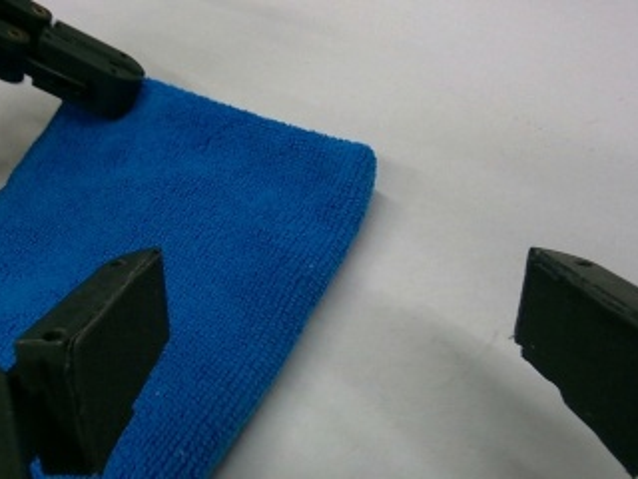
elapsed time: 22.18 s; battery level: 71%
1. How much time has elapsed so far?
The elapsed time is 22.18 s.
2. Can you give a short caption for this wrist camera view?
Blue cloth beneath a robot gripper
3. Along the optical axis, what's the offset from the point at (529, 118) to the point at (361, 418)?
Around -47 mm, I think.
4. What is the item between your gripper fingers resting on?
The blue cloth is resting on a white surface.
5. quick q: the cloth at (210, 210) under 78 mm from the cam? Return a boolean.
false
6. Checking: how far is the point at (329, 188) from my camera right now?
158 mm or so.
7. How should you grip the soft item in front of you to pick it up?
Pinch an edge or corner of the fabric between your fingers and lift it slowly.
